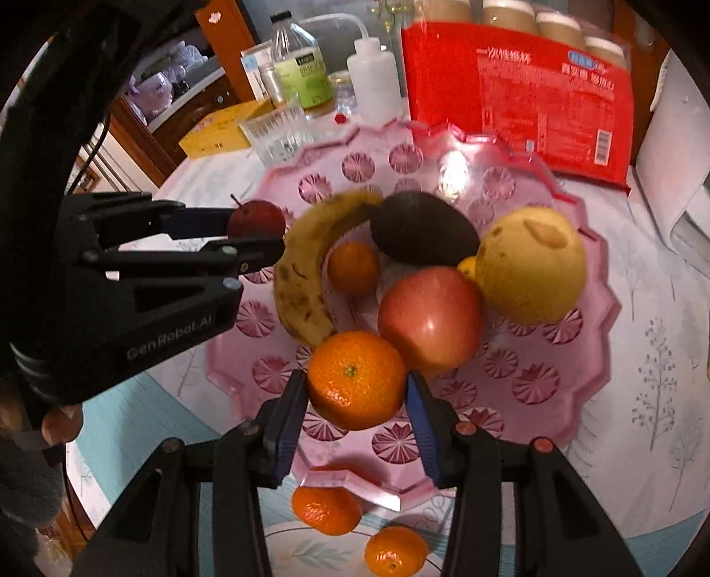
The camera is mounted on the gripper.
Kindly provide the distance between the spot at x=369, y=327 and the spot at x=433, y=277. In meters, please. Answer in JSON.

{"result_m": 0.077}

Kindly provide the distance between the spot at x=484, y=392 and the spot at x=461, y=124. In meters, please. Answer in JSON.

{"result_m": 0.228}

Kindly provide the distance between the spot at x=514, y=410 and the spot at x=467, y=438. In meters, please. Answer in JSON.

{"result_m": 0.074}

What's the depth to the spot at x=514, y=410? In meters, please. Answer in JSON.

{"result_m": 0.119}

